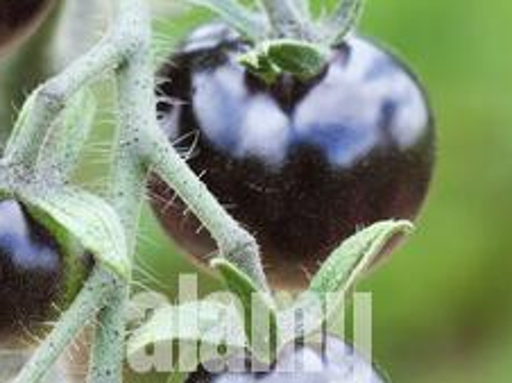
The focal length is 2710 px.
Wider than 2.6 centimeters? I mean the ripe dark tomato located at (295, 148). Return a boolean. True
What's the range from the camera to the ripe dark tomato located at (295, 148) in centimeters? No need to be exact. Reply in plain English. About 42 centimeters from the camera.
